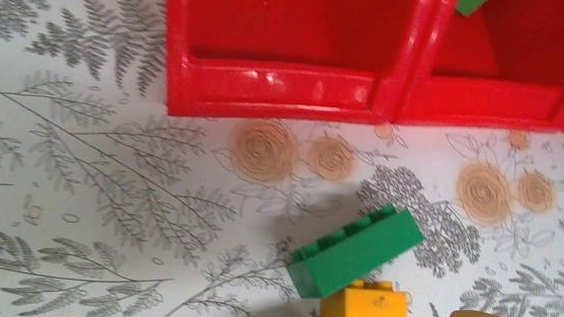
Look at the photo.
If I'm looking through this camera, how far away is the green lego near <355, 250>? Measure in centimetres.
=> 18.9cm
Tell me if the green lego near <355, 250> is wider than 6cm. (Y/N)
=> N
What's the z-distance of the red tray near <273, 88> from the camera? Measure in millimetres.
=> 194mm
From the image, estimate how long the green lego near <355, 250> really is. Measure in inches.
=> 2.7in
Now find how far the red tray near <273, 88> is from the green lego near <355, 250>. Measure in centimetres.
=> 8.8cm
